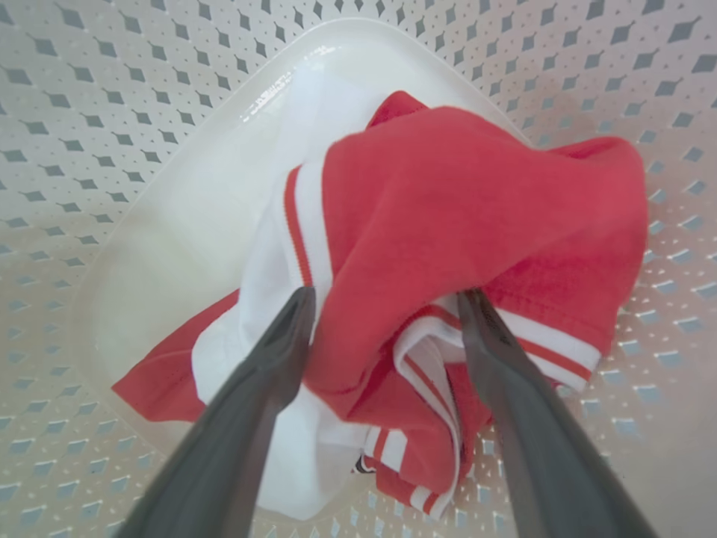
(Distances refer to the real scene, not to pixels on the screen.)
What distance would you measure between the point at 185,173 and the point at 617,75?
0.706 ft

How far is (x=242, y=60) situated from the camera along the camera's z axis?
0.20m

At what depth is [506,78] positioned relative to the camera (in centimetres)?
17.3

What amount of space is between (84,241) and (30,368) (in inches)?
2.54

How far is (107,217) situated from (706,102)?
265mm

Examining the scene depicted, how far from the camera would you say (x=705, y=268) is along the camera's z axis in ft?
0.35

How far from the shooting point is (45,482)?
138 millimetres

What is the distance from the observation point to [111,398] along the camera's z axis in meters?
0.19

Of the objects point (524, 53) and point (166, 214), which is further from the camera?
point (166, 214)

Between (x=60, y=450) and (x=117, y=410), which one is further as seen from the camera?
(x=117, y=410)

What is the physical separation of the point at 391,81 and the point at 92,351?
22.0 cm

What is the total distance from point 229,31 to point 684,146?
0.20 m

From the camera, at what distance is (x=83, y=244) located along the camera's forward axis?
19.2 cm

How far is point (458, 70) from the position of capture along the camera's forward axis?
7.49 inches

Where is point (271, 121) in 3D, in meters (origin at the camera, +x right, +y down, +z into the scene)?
(-0.050, -0.086, 0.218)

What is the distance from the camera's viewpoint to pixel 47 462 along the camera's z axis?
144 millimetres

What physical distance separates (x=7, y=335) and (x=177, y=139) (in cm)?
12.1

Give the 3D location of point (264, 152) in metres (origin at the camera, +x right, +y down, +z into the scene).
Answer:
(-0.054, -0.069, 0.219)

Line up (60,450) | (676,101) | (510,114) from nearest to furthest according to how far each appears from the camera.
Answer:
1. (676,101)
2. (60,450)
3. (510,114)

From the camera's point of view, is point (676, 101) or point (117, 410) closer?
point (676, 101)

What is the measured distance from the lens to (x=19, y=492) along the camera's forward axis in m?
0.13

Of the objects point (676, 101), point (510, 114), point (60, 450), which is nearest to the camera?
point (676, 101)

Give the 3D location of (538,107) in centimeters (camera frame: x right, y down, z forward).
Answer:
(8.7, -7.8, 17.0)
